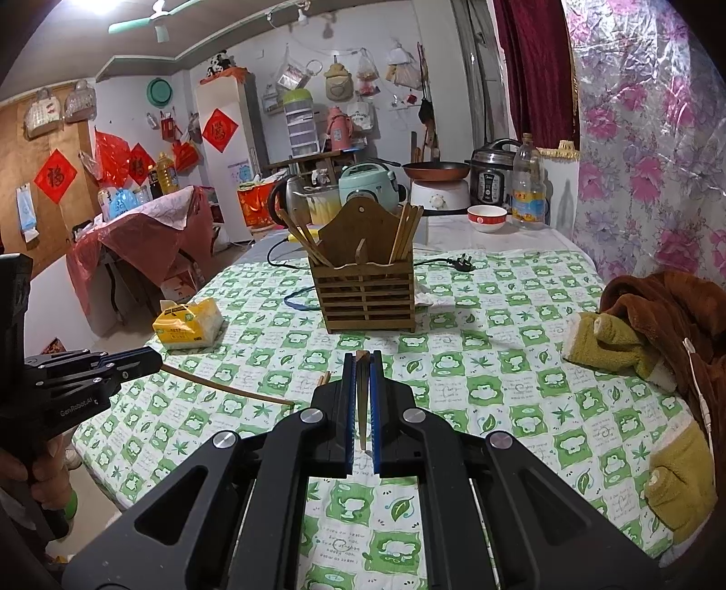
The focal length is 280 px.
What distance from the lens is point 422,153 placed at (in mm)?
2188

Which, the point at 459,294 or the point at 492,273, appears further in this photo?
the point at 492,273

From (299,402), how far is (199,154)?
312.0 cm

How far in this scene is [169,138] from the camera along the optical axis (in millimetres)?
2100

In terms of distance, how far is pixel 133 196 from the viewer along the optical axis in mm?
1247

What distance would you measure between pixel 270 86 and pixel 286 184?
1.859 meters

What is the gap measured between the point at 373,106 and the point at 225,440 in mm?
2611

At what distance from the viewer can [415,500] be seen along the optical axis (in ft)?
0.668

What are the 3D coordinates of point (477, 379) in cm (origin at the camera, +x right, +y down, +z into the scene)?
(14.2, 11.2, 31.7)

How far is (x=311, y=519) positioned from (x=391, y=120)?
2598 millimetres

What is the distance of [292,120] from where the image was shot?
1.909 metres

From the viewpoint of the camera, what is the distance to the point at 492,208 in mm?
774

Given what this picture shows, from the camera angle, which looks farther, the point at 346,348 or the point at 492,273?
the point at 492,273

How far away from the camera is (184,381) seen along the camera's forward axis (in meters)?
0.378

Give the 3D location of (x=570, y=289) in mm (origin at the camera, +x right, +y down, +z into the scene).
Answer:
(400, -2, 434)

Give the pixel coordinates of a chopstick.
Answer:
(227, 388)

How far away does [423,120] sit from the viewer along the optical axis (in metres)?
2.033

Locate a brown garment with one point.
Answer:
(672, 318)

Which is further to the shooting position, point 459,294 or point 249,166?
point 249,166
